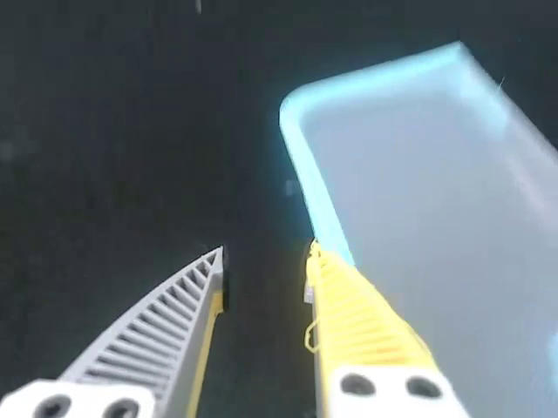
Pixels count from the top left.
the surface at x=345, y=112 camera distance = 0.270 meters
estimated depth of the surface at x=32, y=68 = 0.322 meters
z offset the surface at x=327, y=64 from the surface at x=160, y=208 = 0.064 meters
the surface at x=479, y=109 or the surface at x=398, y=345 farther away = the surface at x=479, y=109
